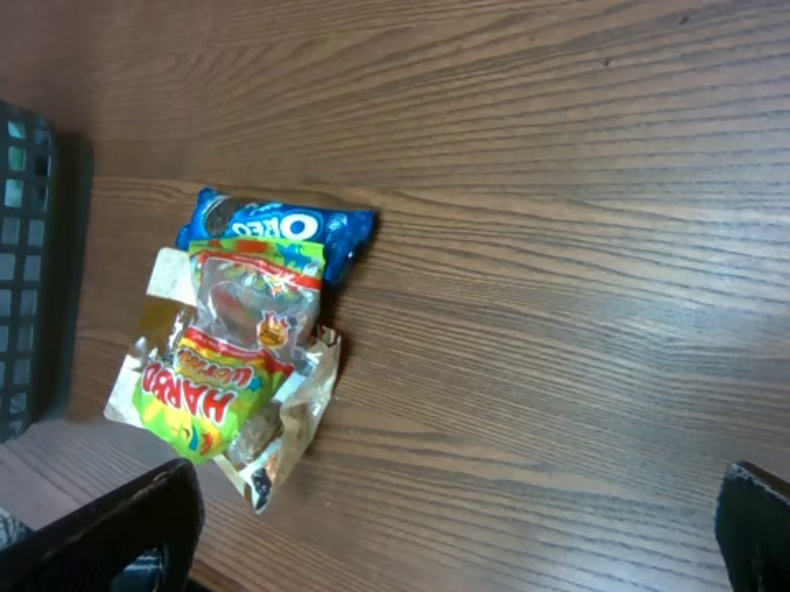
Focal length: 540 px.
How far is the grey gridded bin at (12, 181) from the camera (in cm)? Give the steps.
True size ≈ 34.0 cm
Opposite edges: (12, 106), (12, 436)
Size in pixels = 436 - 106 = 330 px
Depth = focal length * true size / size in pixels = 540 * 34.0 / 330 = 55.6 cm
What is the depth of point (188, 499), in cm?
9.1
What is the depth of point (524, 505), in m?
0.34
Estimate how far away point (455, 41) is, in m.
0.37
